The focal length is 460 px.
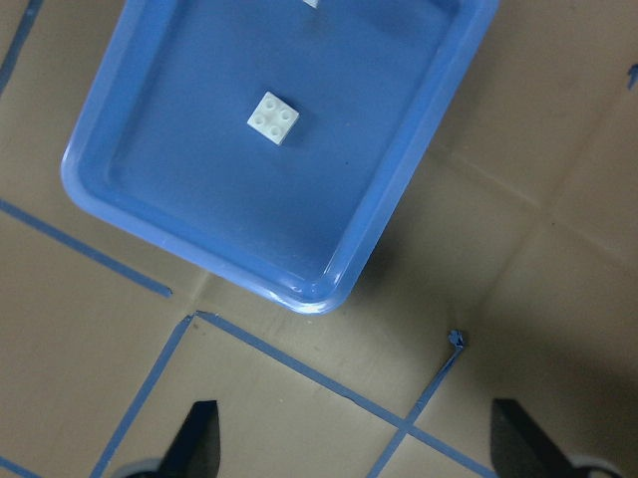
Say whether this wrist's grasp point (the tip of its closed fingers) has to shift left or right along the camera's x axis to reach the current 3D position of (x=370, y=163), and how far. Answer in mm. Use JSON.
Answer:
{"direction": "right", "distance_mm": 32}

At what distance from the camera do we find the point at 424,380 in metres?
0.452

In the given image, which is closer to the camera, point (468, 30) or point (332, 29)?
point (468, 30)

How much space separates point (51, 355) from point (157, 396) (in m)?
0.108

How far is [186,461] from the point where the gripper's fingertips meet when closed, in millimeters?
66

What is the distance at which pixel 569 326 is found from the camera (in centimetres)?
44.5

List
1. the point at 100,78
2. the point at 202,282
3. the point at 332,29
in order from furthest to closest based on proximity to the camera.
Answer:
the point at 202,282, the point at 332,29, the point at 100,78

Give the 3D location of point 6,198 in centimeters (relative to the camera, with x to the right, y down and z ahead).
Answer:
(-28.7, -3.9, 42.0)

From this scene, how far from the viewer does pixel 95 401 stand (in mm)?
451

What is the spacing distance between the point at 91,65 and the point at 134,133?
6.8cm

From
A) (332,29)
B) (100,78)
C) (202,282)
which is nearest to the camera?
(100,78)

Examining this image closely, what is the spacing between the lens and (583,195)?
426mm

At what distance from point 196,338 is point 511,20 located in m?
0.405

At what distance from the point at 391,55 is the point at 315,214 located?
15.4cm

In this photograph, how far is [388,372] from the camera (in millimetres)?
450

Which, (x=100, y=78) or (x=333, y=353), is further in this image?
(x=333, y=353)

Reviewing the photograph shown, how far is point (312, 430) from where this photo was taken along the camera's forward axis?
45.8cm

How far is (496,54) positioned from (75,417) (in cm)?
52.3

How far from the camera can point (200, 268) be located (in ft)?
1.418

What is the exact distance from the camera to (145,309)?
437mm

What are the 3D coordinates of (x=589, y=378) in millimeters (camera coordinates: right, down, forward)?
(263, 136, 453)

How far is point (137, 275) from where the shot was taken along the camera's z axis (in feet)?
1.418

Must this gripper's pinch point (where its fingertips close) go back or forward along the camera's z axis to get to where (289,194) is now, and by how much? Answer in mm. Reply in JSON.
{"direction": "forward", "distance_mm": 261}

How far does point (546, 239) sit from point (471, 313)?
0.098 m

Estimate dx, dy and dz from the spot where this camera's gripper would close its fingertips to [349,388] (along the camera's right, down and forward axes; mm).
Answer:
(15, 87, 292)

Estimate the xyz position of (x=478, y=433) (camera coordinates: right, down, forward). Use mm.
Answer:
(156, 193, 461)

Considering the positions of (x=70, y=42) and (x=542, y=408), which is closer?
(x=70, y=42)
